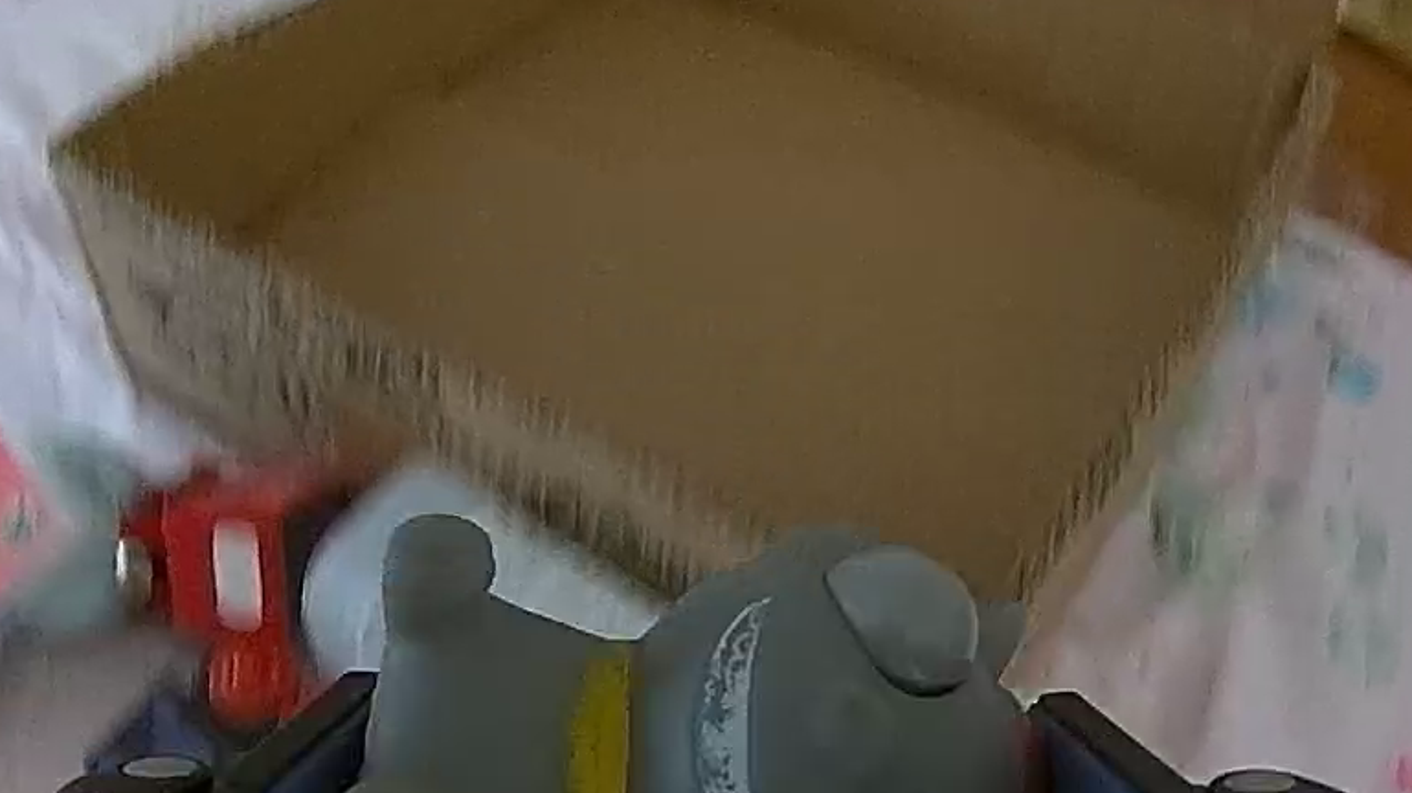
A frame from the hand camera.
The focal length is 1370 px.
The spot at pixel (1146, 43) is 5.6 cm above the work surface.
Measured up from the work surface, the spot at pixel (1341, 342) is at 0.0 cm.
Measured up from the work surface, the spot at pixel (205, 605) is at 3.3 cm.
